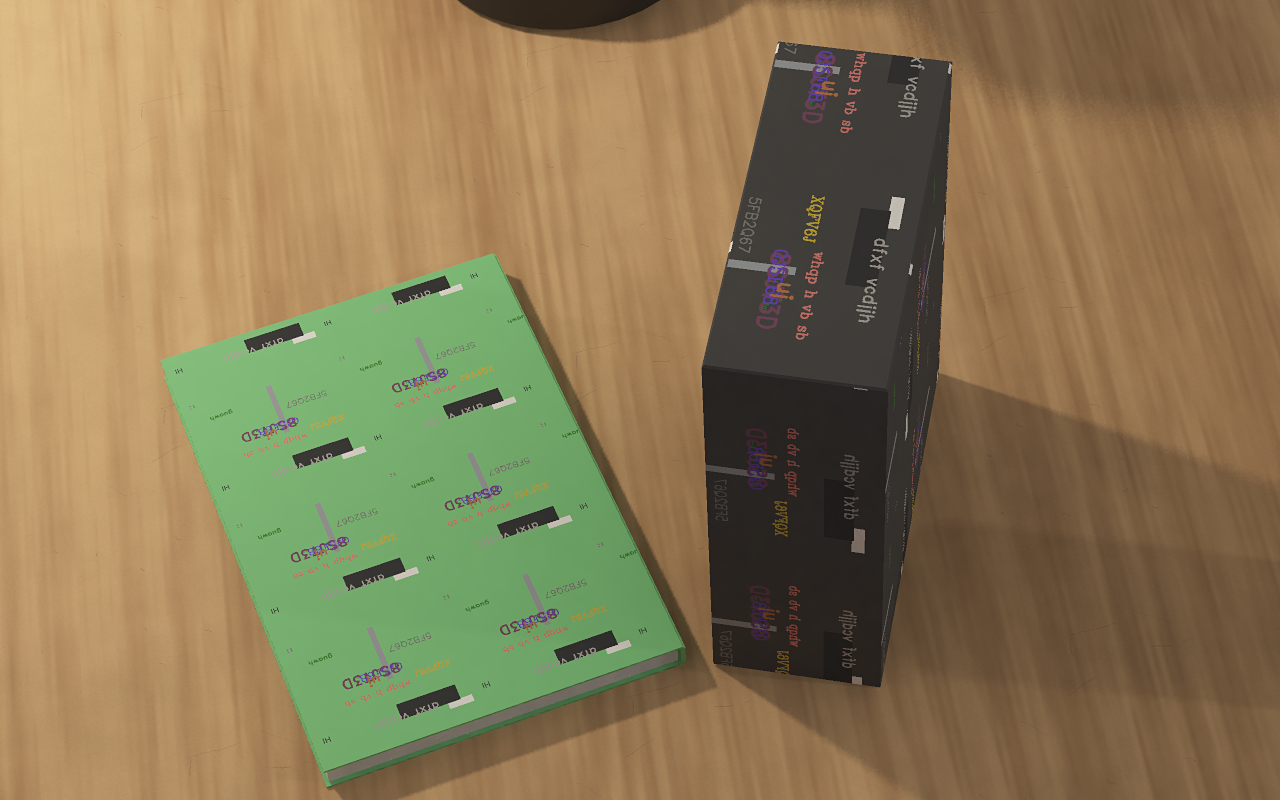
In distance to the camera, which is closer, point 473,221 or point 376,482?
point 376,482

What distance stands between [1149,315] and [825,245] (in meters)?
0.26

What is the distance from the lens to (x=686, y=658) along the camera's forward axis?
140.3 centimetres

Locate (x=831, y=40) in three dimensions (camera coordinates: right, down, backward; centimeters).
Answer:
(8.4, -15.8, -159.8)

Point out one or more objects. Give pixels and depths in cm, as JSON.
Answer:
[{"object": "book", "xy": [418, 519], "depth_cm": 143.3}]

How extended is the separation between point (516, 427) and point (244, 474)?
0.11 m

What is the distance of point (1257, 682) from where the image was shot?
1.39 meters

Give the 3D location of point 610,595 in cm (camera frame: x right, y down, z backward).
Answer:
(-1.1, 7.6, -140.7)

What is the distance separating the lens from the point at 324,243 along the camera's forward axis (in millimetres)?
1538

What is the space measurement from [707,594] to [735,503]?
4.50 inches

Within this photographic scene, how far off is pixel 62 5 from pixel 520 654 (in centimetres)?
42.0

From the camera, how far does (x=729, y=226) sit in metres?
1.53

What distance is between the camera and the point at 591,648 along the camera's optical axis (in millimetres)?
1393

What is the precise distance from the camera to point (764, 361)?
4.111 ft

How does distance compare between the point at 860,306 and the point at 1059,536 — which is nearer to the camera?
the point at 860,306

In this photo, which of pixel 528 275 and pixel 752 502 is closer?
pixel 752 502

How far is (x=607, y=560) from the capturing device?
141.7cm

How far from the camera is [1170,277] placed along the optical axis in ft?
4.95
